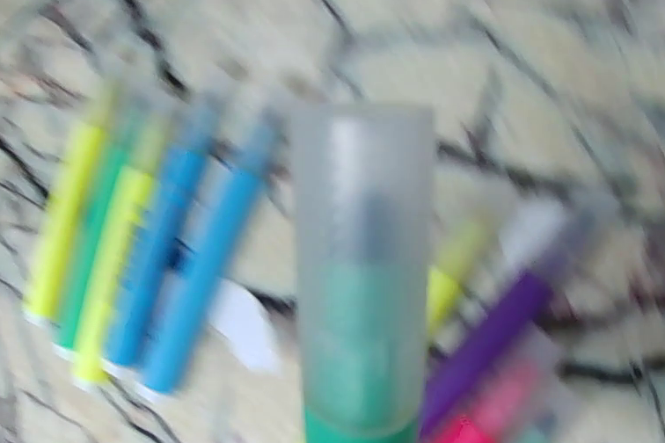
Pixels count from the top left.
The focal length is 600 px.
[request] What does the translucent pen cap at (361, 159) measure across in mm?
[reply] ~14 mm
